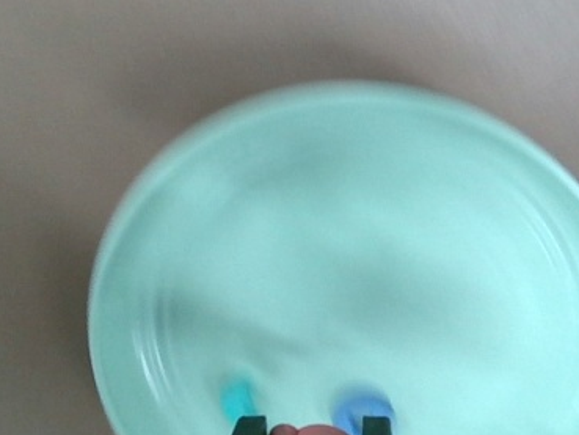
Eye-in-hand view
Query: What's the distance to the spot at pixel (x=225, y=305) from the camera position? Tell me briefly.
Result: Looks like 0.240 m.
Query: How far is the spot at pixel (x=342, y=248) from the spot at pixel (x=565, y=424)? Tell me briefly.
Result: Somewhere around 0.107 m.
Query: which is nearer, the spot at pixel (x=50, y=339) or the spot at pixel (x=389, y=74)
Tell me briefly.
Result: The spot at pixel (x=389, y=74), by the look of it.
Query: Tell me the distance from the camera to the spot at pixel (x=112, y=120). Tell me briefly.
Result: Roughly 0.233 m.
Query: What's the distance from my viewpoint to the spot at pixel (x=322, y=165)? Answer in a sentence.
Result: The spot at pixel (x=322, y=165) sits about 0.215 m away.
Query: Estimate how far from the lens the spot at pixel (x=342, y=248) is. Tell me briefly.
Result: 0.225 m or so.
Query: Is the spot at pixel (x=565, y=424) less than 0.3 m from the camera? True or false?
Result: true
